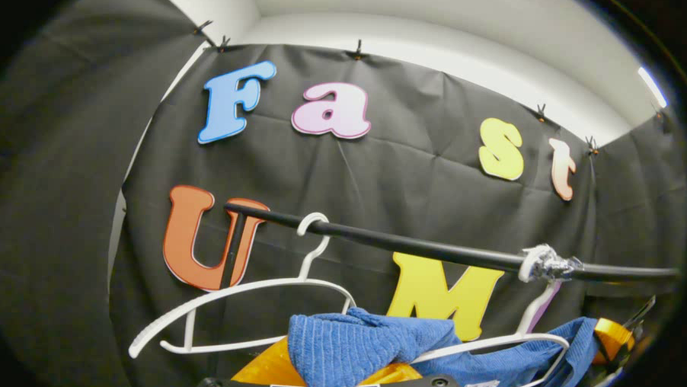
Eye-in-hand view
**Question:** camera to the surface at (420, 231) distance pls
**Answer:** I'd say 53.7 centimeters.

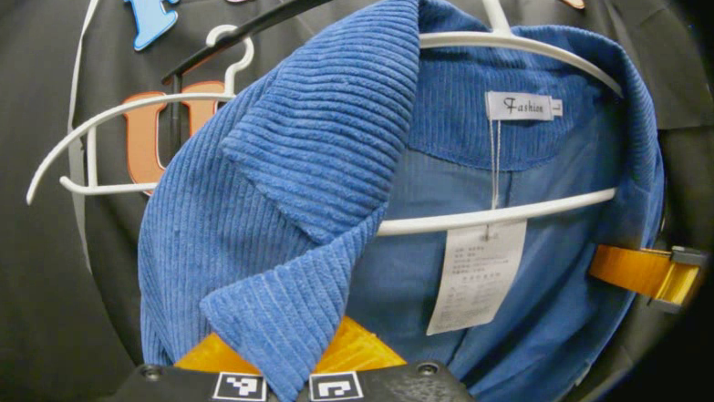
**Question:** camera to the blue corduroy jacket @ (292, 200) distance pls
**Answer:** I'd say 9.8 centimeters.

